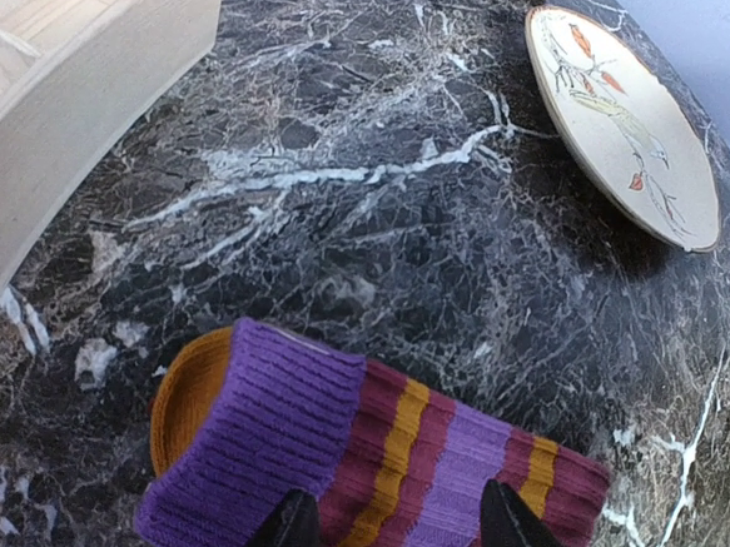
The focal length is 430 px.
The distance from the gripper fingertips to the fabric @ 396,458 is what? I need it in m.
0.031
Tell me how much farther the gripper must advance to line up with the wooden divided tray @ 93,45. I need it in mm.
44
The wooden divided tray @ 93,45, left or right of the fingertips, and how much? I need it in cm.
left 8.4
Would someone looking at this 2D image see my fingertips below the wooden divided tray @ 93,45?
yes
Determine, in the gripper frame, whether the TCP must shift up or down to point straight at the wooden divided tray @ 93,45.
up
